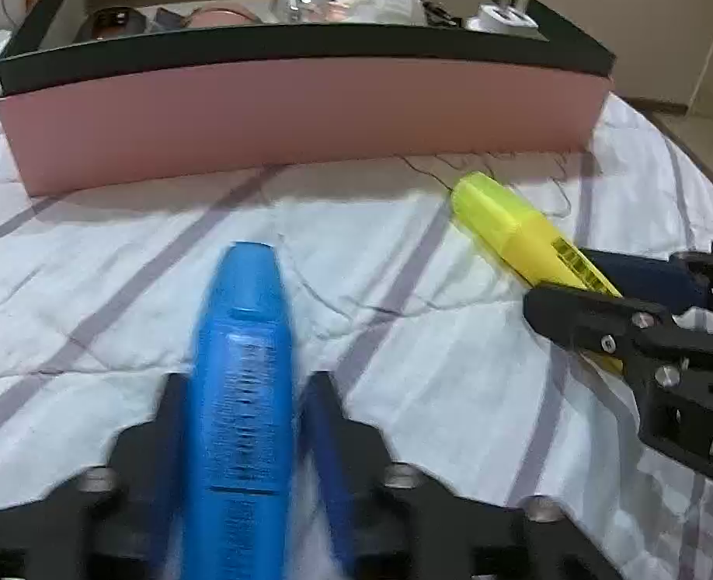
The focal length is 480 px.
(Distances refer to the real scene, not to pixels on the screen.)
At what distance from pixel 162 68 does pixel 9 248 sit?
0.082 meters

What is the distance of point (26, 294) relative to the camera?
12.2 centimetres

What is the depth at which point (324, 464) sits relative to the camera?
9.5 centimetres

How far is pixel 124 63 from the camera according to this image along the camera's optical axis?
132mm

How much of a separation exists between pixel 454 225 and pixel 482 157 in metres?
0.056

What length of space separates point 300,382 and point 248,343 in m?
0.020

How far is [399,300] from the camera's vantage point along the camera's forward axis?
0.493 ft

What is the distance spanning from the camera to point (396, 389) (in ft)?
0.424

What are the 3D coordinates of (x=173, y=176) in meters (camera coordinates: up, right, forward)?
(0.043, -0.069, 0.169)

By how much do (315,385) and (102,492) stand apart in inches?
2.25

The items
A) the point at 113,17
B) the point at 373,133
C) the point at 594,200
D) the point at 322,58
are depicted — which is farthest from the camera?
the point at 113,17

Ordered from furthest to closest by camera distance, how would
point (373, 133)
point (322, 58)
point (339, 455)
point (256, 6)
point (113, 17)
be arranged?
point (256, 6) > point (113, 17) > point (373, 133) > point (322, 58) > point (339, 455)

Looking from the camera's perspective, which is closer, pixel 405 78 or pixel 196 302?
pixel 196 302

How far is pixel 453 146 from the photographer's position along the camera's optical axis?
0.208 m

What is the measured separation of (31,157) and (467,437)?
17.2 centimetres

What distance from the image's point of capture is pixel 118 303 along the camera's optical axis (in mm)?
128

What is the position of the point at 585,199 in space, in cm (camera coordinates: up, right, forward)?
(4.0, 11.1, 20.7)

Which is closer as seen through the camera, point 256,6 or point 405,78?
point 405,78

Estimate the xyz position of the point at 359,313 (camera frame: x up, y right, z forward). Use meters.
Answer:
(-0.007, 0.001, 0.143)

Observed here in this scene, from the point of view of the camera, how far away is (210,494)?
0.295 feet

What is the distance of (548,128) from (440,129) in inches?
2.62

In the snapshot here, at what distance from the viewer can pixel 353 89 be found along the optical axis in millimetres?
170
